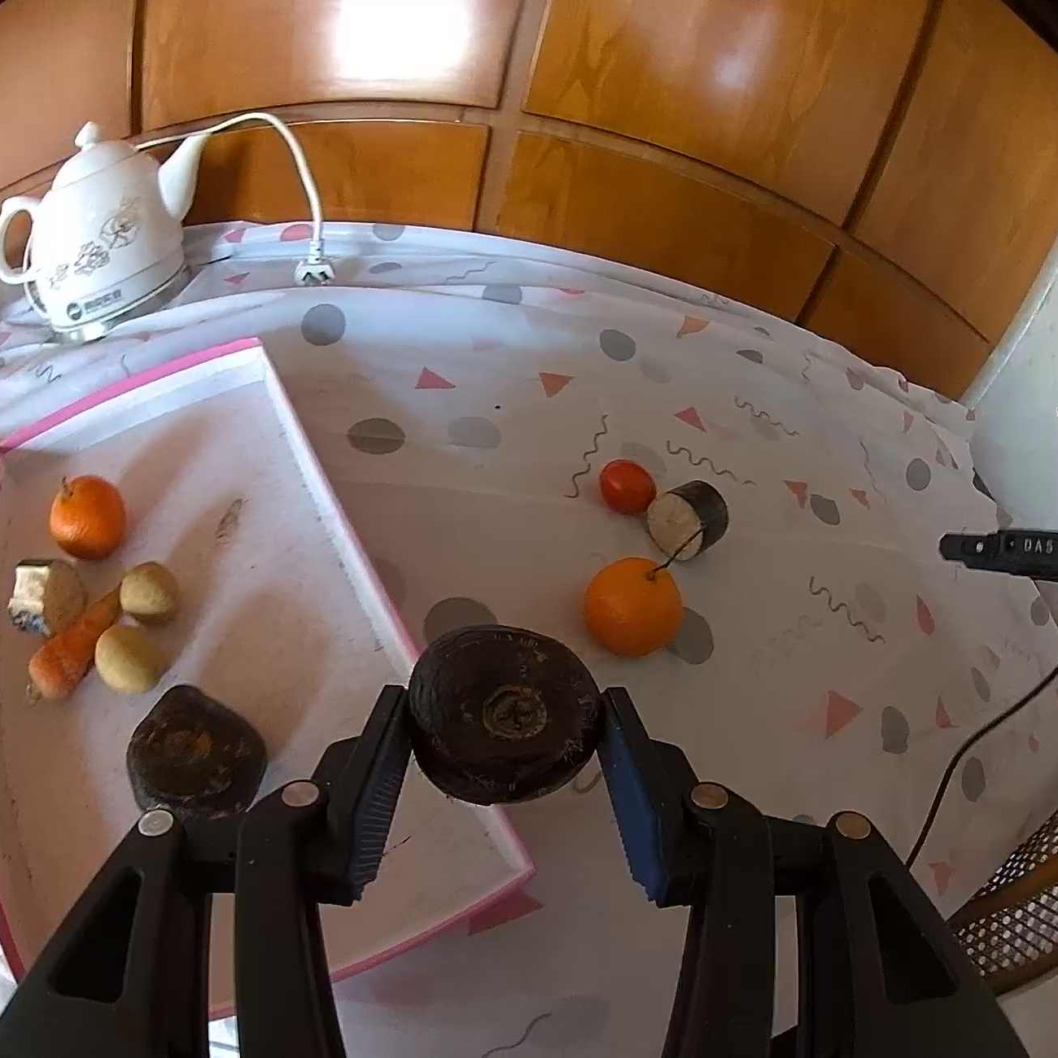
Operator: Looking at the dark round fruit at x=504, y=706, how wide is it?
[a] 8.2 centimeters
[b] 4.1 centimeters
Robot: [b]
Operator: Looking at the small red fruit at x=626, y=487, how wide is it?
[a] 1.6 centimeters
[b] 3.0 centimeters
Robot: [b]
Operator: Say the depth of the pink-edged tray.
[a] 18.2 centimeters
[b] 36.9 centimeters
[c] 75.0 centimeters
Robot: [a]
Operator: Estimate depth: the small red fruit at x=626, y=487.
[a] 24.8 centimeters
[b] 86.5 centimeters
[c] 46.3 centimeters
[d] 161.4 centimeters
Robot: [a]
